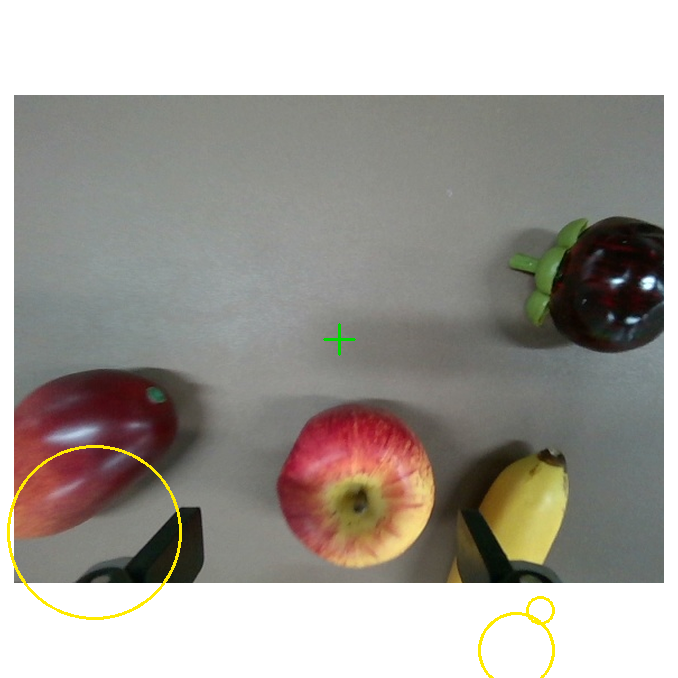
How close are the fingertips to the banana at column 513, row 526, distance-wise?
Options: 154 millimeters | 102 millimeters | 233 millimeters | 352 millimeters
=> 102 millimeters
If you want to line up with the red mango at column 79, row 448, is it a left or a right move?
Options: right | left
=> left
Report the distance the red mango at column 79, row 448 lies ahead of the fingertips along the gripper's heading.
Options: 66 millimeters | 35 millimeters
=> 35 millimeters
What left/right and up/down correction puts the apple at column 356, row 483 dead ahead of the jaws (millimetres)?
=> right 10 millimeters, up 10 millimeters
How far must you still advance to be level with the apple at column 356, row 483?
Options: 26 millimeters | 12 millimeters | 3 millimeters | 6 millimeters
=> 26 millimeters
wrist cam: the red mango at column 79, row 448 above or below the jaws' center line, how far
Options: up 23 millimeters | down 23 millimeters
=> up 23 millimeters
